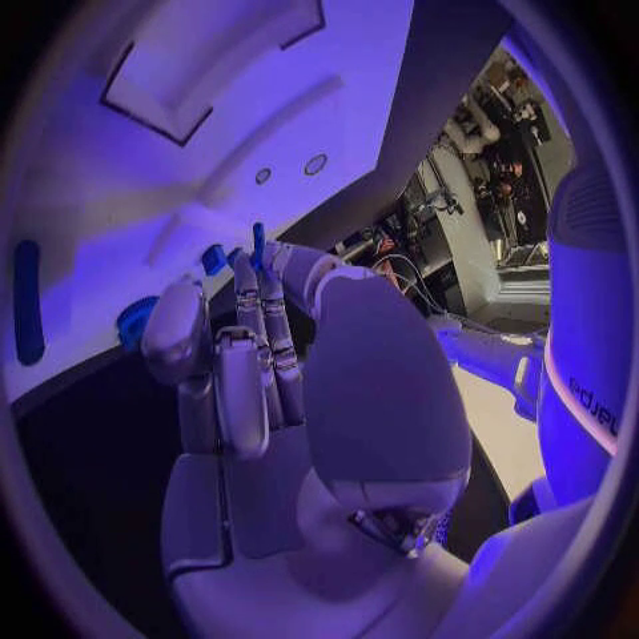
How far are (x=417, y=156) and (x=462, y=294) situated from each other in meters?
3.07

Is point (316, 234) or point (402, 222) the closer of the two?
point (316, 234)

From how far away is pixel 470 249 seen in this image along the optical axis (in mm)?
2056

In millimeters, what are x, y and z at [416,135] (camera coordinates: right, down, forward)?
(133, -195, 168)

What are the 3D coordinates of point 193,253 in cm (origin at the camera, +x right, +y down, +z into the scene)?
(-11.6, -5.0, 14.3)

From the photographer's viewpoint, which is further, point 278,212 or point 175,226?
point 278,212

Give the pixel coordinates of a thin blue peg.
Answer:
[256,242]

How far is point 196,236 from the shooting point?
126mm

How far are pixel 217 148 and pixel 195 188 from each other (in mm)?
26

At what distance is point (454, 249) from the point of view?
7.202 ft

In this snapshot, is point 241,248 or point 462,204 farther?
point 462,204

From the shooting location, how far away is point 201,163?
0.248ft

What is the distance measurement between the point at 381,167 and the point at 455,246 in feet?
9.63

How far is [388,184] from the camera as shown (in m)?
0.31

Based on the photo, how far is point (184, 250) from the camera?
0.13 m

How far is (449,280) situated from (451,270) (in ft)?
0.43

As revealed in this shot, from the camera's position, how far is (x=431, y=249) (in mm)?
1187

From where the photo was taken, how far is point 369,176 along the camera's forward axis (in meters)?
0.23
